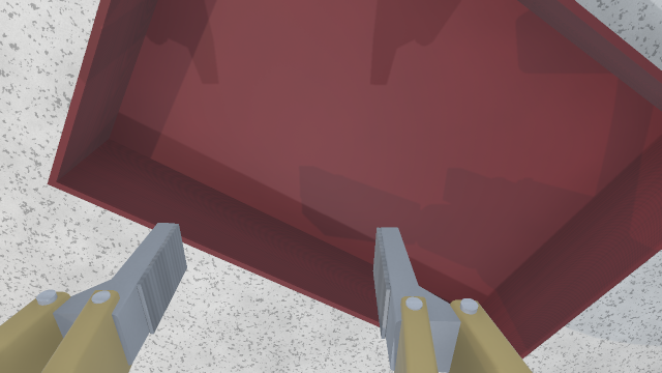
The direct distance between the bin at (379, 137) and the spot at pixel (88, 93) works out to 145mm.
The distance from the camera to the spot at pixel (625, 195) is 235mm.
The distance from the camera to the bin at (379, 137) is 230mm.
